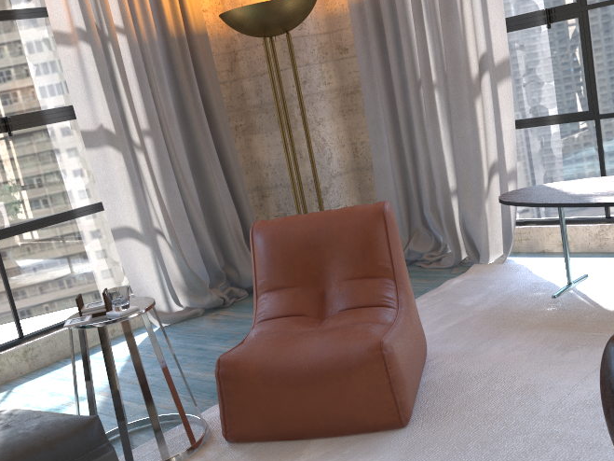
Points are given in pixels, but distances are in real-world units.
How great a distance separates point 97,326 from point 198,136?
2570 millimetres

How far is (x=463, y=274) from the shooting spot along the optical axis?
513cm

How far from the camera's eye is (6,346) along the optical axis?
4.84m

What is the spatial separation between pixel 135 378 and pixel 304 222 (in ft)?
4.53

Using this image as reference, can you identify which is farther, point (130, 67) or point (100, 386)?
point (130, 67)

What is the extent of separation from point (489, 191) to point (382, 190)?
870 mm

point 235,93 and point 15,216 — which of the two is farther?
point 235,93

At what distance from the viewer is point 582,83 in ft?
16.2

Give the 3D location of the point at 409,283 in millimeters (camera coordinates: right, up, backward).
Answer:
(457, -235, -3675)

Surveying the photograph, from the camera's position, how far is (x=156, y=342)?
3222 mm

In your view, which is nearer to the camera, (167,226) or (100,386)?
(100,386)

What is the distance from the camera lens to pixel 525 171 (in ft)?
17.5

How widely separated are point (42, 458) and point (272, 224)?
152cm

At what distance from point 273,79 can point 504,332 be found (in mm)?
2188

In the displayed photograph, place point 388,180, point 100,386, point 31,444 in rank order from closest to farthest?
point 31,444 < point 100,386 < point 388,180

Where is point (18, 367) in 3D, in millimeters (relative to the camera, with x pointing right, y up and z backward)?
(-1703, -805, -4837)

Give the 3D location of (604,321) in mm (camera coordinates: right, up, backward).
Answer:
(1375, -420, -3799)

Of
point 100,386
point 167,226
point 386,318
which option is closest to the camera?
point 386,318

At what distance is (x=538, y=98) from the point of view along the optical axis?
5159mm

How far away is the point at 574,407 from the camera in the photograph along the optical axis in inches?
118

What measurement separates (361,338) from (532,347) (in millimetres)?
955

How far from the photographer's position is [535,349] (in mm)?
3623

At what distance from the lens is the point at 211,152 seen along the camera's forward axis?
5.64m
